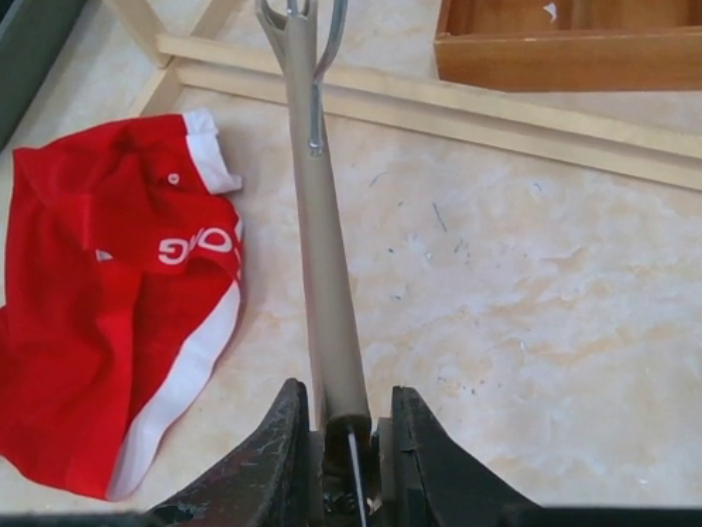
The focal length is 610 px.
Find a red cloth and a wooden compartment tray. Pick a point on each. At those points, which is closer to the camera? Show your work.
Red cloth: at (91, 356), depth: about 40.9 cm
Wooden compartment tray: at (651, 36), depth: about 36.3 cm
Comparison: 36.3 < 40.9
Answer: wooden compartment tray
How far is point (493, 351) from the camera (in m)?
0.362
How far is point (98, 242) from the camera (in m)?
0.373
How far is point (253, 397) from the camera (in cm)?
38.7
